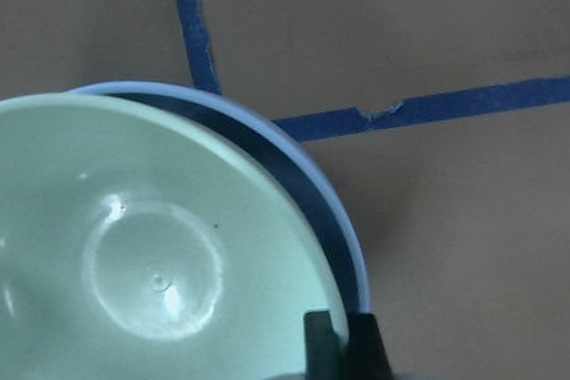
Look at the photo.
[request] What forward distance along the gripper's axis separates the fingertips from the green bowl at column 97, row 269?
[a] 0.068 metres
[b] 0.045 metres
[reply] [b] 0.045 metres
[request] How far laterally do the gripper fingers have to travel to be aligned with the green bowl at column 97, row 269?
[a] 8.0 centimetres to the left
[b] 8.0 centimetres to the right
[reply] [a] 8.0 centimetres to the left
